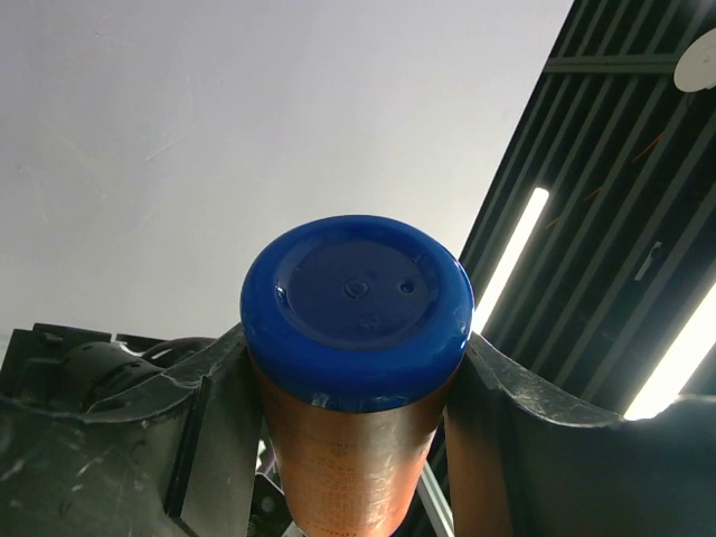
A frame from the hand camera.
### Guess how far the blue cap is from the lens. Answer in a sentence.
The distance between the lens and the blue cap is 10.4cm.

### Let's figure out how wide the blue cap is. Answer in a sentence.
The width across the blue cap works out to 5.4cm.

